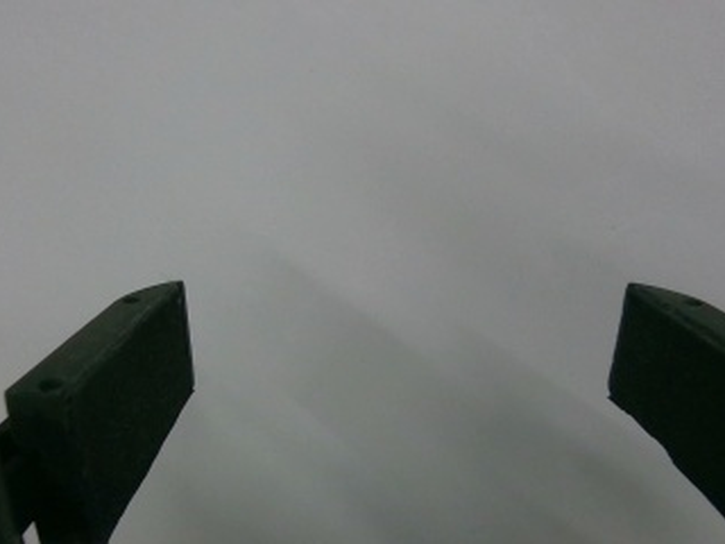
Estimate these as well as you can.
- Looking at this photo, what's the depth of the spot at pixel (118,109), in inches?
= 6.3
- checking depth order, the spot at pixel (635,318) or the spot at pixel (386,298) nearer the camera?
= spot at pixel (635,318)
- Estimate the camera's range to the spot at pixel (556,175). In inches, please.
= 6.0
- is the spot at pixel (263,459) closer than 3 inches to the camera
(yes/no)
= No
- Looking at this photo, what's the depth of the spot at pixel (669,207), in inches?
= 5.8
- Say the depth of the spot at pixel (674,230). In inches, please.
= 5.7
